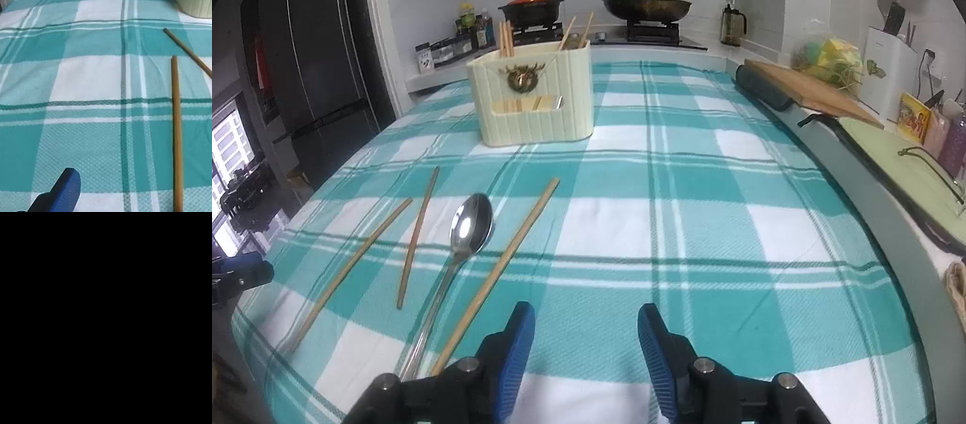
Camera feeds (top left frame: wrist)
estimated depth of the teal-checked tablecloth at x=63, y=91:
10 in
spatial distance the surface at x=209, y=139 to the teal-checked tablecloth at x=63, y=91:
6 in
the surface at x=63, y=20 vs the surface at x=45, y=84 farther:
the surface at x=63, y=20
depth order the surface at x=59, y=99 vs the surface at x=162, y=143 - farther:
the surface at x=59, y=99
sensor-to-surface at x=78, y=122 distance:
8 in
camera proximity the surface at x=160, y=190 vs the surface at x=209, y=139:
the surface at x=160, y=190
